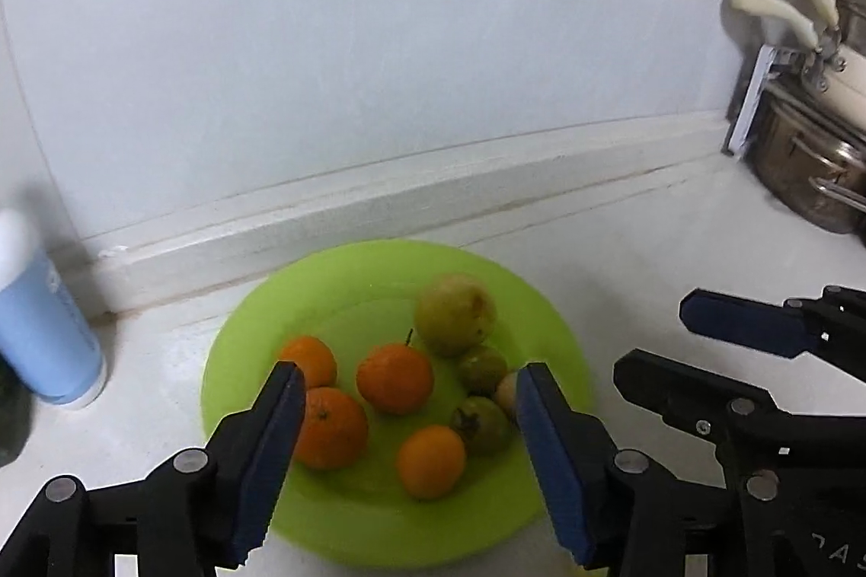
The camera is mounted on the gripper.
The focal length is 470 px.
The yellow-green fruit near column 455, row 311 is approximately 1.8 in in width.
The 3D distance between the green plate near column 354, row 294 and the yellow-green fruit near column 455, row 311 comes to 3.3 in.
Between the green plate near column 354, row 294 and the yellow-green fruit near column 455, row 311, the greater distance from the camera belongs to the green plate.
